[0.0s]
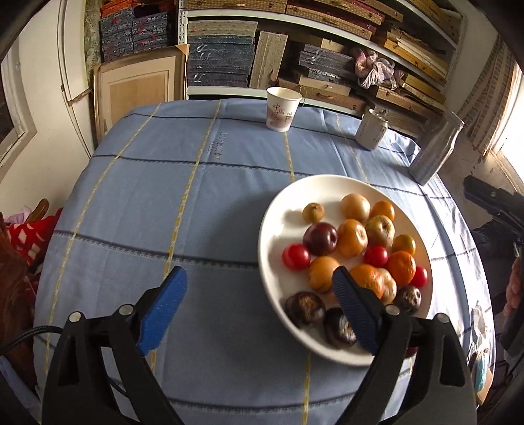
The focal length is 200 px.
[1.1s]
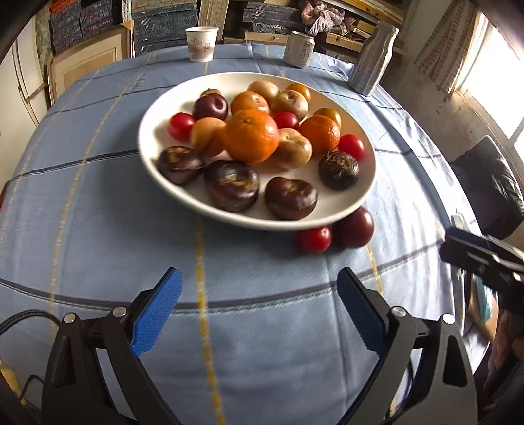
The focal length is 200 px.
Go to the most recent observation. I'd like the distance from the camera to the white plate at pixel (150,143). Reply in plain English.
6 inches or so.
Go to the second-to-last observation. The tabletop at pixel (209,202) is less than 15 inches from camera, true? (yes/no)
Yes.
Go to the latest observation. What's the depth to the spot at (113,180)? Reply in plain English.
About 7 inches from the camera.
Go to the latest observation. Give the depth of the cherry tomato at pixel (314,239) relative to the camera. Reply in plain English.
It's roughly 6 inches from the lens.
